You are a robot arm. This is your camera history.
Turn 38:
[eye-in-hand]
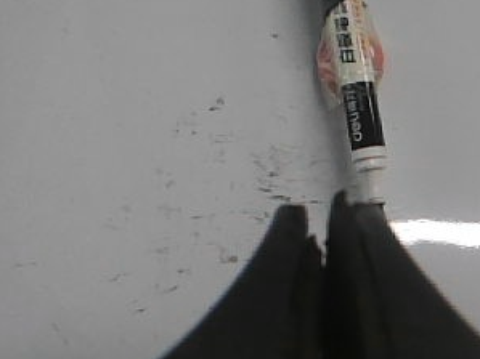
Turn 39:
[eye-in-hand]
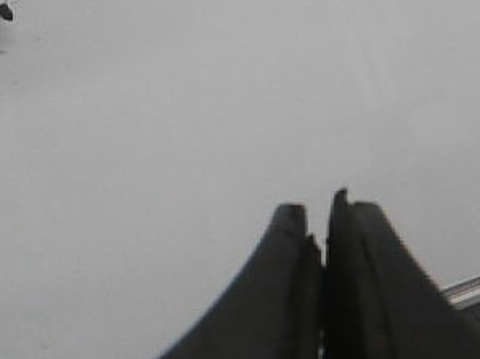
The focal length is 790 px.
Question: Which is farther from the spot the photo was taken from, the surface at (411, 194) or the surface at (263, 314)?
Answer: Between the surface at (411, 194) and the surface at (263, 314), the object deeper in the scene is the surface at (411, 194).

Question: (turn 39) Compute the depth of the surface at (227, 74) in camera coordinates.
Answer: The z-distance from the camera to the surface at (227, 74) is 37.7cm.

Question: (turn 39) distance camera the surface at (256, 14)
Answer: The depth of the surface at (256, 14) is 36.7cm.

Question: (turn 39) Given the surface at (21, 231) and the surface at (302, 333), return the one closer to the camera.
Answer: In the depth comparison of the surface at (21, 231) and the surface at (302, 333), the closer one is the surface at (302, 333).

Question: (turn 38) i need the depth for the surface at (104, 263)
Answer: The surface at (104, 263) is at a depth of 35.0cm.

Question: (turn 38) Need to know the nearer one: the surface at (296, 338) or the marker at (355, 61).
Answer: Between the surface at (296, 338) and the marker at (355, 61), the one that comes first in depth is the surface at (296, 338).

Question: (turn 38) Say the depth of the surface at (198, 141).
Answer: The estimated depth of the surface at (198, 141) from the camera is 35.2cm.

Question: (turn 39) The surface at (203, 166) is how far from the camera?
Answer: Relative to the camera, the surface at (203, 166) sits at a depth of 39.7cm.

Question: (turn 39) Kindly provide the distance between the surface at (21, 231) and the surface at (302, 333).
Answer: The real-world distance between the surface at (21, 231) and the surface at (302, 333) is approximately 32.2cm.

